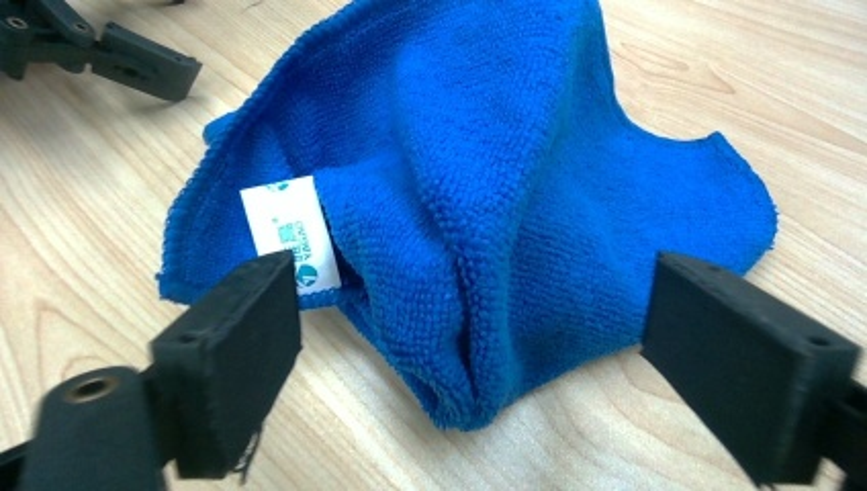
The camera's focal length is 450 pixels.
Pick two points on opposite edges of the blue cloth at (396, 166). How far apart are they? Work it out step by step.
Real span ~ 14.1 cm
Endpoints: (289, 52), (581, 363)
Apparent span = sqrt((581 - 289)**2 + (363 - 52)**2) = 427 px
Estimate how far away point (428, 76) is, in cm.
13.8
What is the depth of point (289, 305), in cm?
8.9
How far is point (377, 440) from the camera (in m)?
0.136
